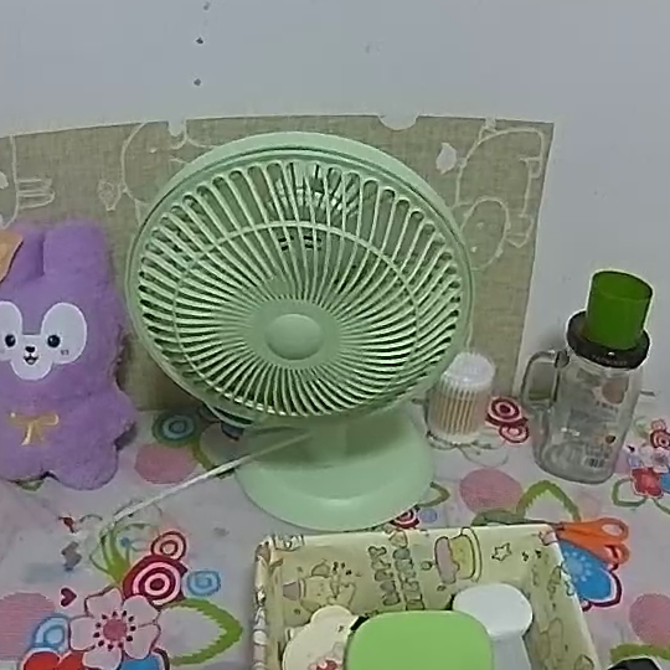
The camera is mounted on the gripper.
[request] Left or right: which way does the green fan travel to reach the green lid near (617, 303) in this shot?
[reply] right
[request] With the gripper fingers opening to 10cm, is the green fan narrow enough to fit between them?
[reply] nope
